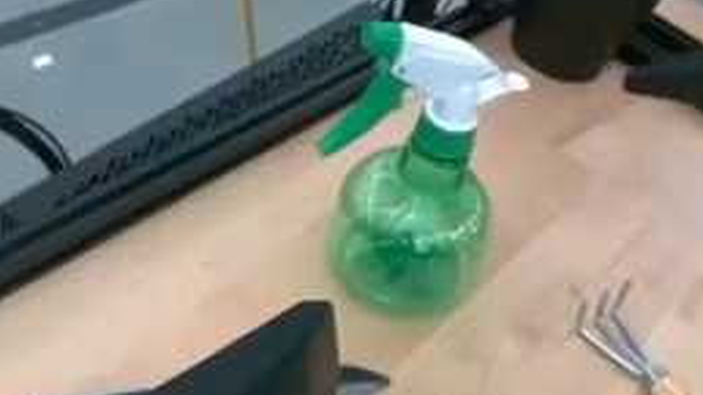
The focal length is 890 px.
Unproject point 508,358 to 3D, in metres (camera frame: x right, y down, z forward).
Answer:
(0.088, 0.090, 0.488)

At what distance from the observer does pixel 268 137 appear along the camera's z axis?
0.569 m

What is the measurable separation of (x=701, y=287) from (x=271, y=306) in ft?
0.926

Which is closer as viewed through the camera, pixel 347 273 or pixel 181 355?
pixel 181 355

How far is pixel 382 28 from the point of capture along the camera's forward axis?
389 mm

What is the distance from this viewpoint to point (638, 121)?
26.87 inches

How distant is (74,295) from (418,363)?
0.177 meters

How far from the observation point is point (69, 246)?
47.7 centimetres

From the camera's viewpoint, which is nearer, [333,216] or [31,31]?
[333,216]

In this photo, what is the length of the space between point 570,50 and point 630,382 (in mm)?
291

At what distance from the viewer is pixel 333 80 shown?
0.614m

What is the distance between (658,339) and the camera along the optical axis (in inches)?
20.44

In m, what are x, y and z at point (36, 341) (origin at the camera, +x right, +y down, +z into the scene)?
(-0.146, 0.068, 0.444)

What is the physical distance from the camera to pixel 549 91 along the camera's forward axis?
685 mm

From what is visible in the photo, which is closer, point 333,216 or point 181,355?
point 181,355

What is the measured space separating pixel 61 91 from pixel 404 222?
156.8 cm

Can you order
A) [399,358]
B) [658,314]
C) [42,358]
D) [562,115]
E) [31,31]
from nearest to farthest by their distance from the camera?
[42,358]
[399,358]
[658,314]
[562,115]
[31,31]

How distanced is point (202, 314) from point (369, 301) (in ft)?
0.289

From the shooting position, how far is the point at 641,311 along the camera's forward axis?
1.751 ft

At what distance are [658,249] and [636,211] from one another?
36mm

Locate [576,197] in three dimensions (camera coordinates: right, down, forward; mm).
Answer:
(157, 0, 601)

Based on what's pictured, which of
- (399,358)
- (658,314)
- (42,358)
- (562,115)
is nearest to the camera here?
(42,358)

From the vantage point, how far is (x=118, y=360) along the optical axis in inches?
17.49
